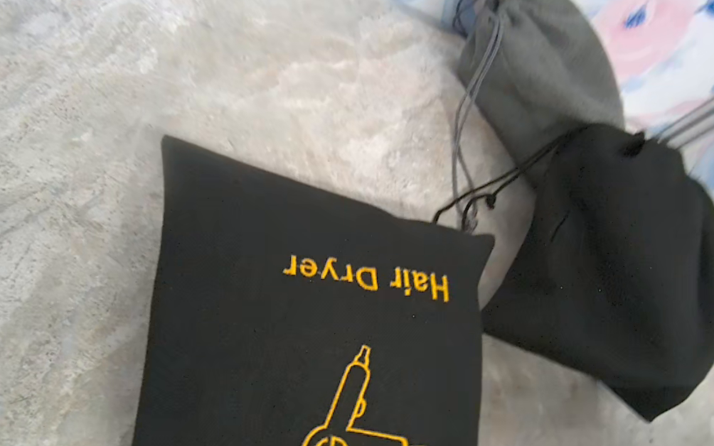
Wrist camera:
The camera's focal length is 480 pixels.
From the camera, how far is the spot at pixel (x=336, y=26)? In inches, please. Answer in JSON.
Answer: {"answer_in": 16.9}
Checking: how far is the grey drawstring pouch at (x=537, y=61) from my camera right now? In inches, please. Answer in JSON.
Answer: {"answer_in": 16.9}
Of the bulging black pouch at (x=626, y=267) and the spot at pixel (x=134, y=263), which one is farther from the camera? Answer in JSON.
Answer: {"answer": "bulging black pouch at (x=626, y=267)"}
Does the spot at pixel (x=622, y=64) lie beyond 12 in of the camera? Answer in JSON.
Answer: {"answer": true}
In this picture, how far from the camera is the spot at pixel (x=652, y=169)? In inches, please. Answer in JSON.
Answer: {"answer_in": 14.2}
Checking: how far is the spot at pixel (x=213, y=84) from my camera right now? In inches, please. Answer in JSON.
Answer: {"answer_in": 13.1}
